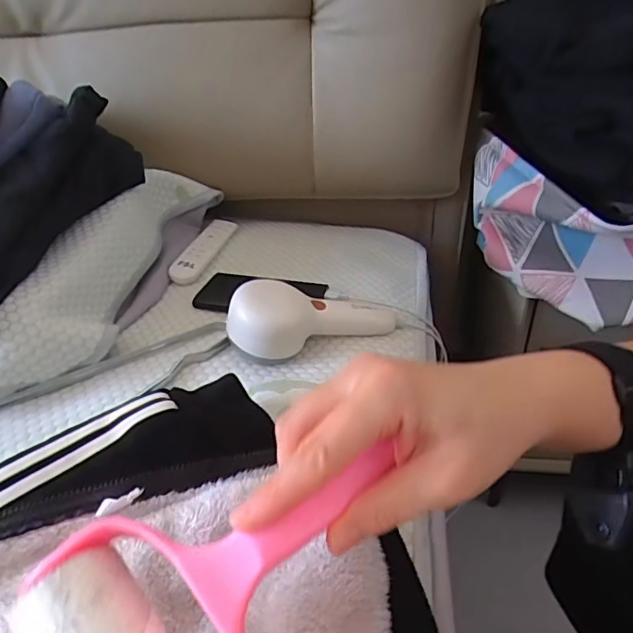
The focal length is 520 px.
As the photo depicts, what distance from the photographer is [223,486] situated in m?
0.32

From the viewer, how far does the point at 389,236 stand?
2.490 ft

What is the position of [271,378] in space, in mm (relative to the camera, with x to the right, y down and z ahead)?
(-42, 57, 481)

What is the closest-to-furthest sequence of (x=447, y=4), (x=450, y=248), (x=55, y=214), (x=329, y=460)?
(x=329, y=460), (x=447, y=4), (x=55, y=214), (x=450, y=248)

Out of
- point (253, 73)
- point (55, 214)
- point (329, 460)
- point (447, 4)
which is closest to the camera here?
point (329, 460)

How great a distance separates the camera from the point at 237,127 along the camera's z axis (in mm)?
855

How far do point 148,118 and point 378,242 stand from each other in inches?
16.77

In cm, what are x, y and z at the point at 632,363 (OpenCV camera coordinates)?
(16.5, 2.4, 27.4)

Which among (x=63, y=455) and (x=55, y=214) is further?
(x=55, y=214)

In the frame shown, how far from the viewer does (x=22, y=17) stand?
0.69 meters

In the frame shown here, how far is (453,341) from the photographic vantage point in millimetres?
1162

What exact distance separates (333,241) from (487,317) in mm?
530

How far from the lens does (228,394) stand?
400 mm

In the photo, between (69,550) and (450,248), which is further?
(450,248)

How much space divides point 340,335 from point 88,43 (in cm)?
54.0

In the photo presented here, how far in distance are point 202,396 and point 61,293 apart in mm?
207

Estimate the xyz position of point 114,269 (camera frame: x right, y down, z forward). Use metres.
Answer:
(-0.225, -0.052, 0.574)

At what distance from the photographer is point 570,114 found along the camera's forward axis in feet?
1.72

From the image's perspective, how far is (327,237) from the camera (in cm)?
72.3

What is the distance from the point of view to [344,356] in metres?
0.50

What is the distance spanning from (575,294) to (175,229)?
20.06 inches

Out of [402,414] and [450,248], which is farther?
[450,248]

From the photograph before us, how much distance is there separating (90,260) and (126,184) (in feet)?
0.41
